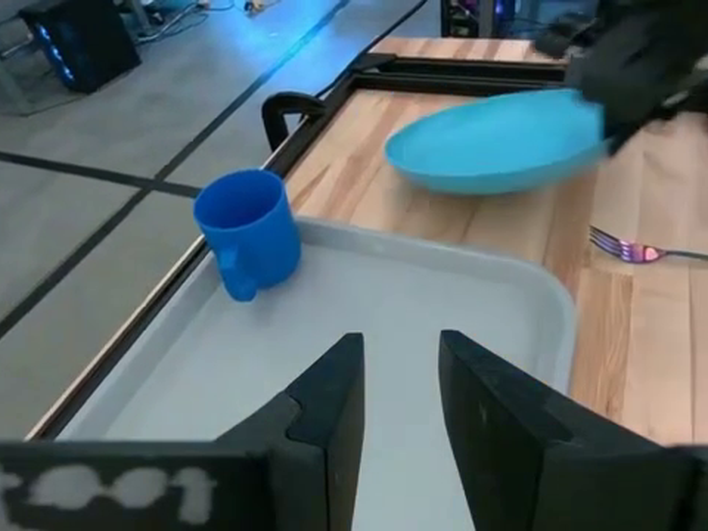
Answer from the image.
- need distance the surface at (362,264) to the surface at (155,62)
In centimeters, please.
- 370.5 cm.
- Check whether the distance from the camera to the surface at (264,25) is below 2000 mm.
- No.
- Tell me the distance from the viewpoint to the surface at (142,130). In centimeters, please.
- 282.3 cm.
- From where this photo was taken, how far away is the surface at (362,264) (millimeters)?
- 501 mm.
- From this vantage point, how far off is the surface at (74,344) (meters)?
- 1.705 m.
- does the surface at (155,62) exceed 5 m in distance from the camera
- No.
